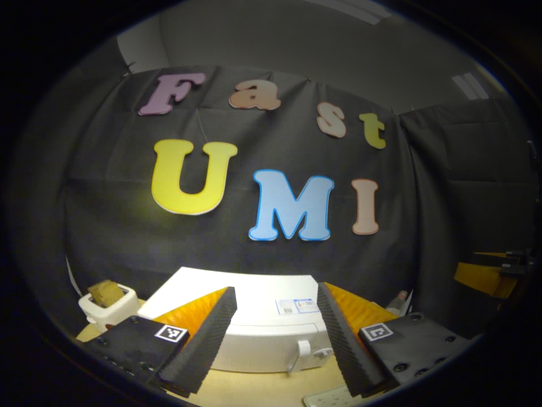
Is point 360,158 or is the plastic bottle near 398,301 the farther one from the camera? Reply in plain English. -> Point 360,158 is more distant.
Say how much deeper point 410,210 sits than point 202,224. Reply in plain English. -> Roughly 0.207m.
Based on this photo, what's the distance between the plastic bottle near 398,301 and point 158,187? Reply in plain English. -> That's roughly 1.015m.
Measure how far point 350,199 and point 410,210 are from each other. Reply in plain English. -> Looks like 0.453m.
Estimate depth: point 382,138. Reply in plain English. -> Estimated at 0.986m.
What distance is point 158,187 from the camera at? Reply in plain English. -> It's about 0.613m away.
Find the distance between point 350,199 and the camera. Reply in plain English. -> About 0.848m from the camera.
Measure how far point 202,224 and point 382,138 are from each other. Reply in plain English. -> ~1.225m
